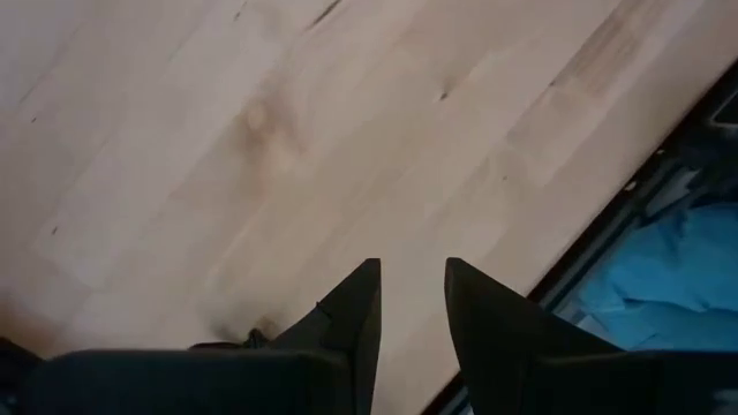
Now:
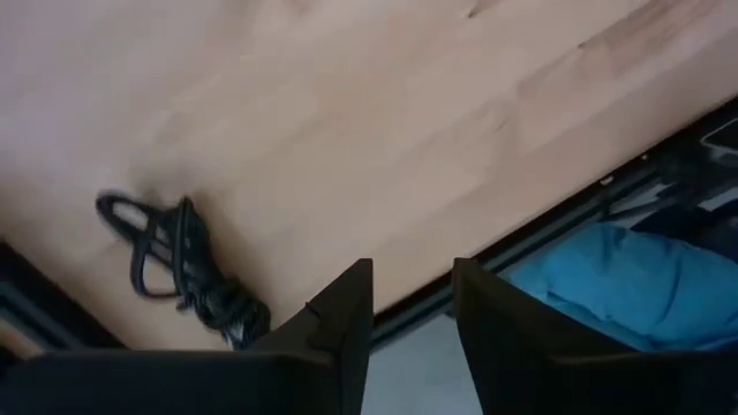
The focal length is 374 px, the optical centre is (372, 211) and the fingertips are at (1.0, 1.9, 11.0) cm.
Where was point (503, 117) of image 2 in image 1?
[504, 167]
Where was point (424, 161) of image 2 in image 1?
[446, 227]
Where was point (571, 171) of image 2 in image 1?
[591, 189]
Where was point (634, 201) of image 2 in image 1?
[667, 197]
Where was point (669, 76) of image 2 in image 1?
[649, 77]
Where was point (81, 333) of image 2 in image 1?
out of view
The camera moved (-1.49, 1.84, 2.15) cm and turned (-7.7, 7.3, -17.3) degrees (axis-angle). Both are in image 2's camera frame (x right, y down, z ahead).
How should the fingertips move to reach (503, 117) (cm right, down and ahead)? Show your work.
Match in image 1: (504, 167)
Lens distortion: small
Without the rotation = (504, 167) rotated by (7.7, -7.3, 17.3) degrees = (469, 152)
Parallax in y = 152 - 117 = 35 px
Pixels from centre = 152 - 211 = -59 px
Depth = (focal length · move down - pixels from centre · move ahead) / parallax = (374 · 1.84 - (-59) · 2.15) / 35 = (688.16 - (-126.85)) / 35 = 815.01 / 35 = 23.3 cm
Right of the camera = (x - centre x) · depth / focal length = (503 - 372) · 23.3 / 374 = 8.2 cm
Down from the camera = (y - centre y) · depth / focal length = (117 - 211) · 23.3 / 374 = -5.9 cm
Offset = (right, down, depth) - fingertips = (8.2, -5.9, 23.3) - (1.0, 1.9, 11.0) = (7.2, -7.8, 12.3) cm
Would closing now pinch that exact spot? no
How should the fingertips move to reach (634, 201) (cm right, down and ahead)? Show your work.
Match in image 1: (667, 197)
Lens distortion: small
Without the rotation = (667, 197) rotated by (7.7, -7.3, 17.3) degrees = (596, 225)
Parallax in x = 596 - 634 = -38 px
Pixels from centre = 596 - 372 = 224 px
Depth = (focal length · move right - pixels from centre · move ahead) / parallax = (374 · (-1.49) - 224 · 2.15) / (-38) = (-557.26 - 481.6) / (-38) = -1038.86 / (-38) = 27.3 cm
Right of the camera ≈ 19.4 cm
Down from the camera ≈ -0.7 cm
Offset = (right, down, depth) - fingertips = (19.4, -0.7, 27.3) - (1.0, 1.9, 11.0) = (18.4, -2.6, 16.3) cm
Would closing now pinch that exact spot? no
